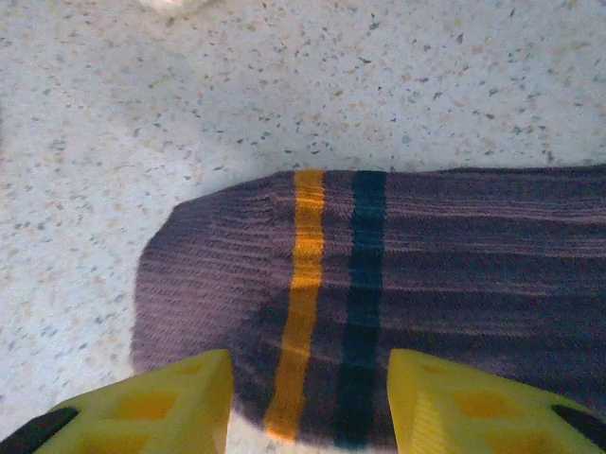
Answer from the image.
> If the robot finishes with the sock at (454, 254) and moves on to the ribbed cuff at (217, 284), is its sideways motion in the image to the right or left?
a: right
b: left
b
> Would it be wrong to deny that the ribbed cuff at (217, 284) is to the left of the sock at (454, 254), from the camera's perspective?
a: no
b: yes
b
